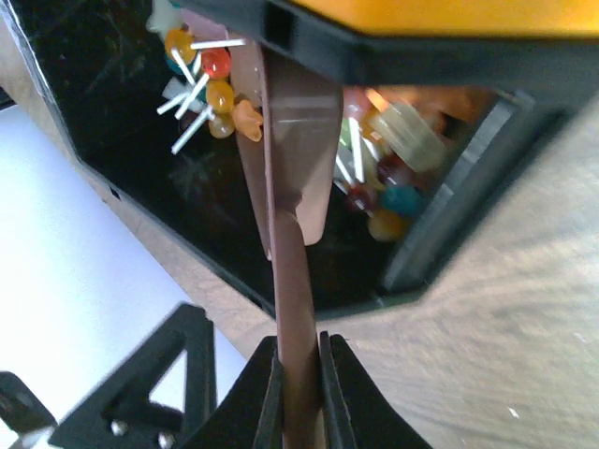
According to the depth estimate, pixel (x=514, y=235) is 148 millimeters from the camera.
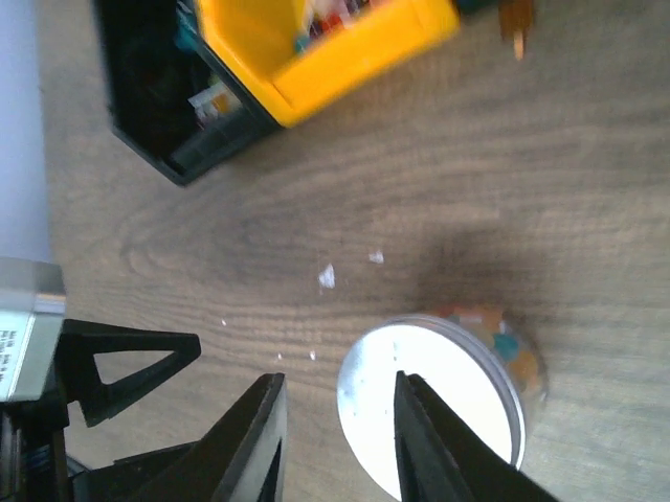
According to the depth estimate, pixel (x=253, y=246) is 327 millimeters from the camera.
